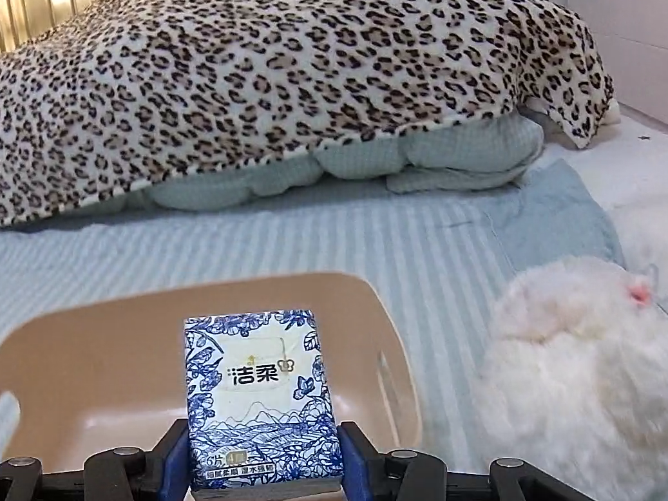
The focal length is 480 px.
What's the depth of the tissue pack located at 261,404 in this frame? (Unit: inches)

about 5.3 in

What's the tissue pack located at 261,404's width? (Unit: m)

about 0.041 m

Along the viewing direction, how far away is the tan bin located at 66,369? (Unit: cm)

about 40.6 cm

